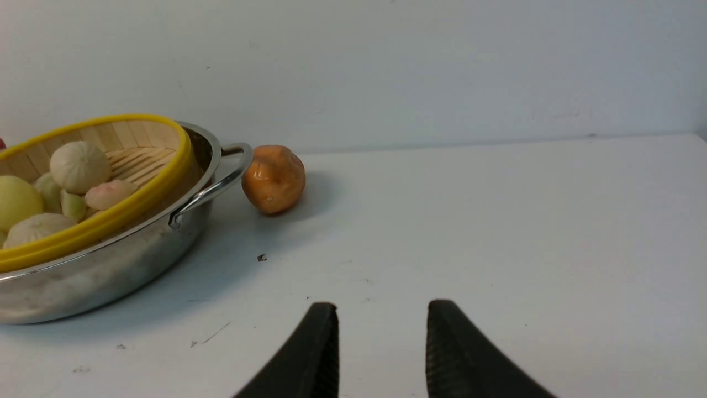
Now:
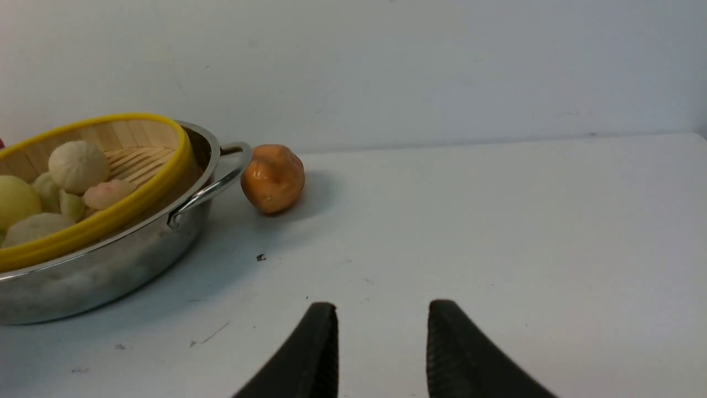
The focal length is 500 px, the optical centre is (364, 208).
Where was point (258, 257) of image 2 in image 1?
[259, 258]
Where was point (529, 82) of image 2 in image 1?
[529, 83]
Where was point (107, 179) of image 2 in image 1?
[108, 179]
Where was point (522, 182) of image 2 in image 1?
[522, 183]
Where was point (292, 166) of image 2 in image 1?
[293, 166]
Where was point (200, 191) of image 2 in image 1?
[201, 192]
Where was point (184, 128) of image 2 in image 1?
[185, 129]
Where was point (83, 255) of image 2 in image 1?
[85, 255]
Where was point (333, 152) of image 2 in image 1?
[333, 152]
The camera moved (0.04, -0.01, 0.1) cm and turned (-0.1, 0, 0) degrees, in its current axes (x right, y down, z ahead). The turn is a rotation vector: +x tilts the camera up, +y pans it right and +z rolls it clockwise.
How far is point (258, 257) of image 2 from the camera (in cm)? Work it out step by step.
In image 1: (259, 258)
Lens distortion: small
Without the rotation = (259, 258) rotated by (0.1, 0, 0) degrees = (259, 257)
Disparity in x = 259 - 258 = 1 px, too small to triangulate
Depth ≈ 44.2 cm
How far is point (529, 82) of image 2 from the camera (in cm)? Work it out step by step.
In image 1: (529, 83)
Lens distortion: small
Without the rotation = (529, 83) rotated by (0.1, 0, 0) degrees = (529, 82)
Disparity in x = 529 - 529 = 0 px, too small to triangulate
Depth ≈ 53.5 cm
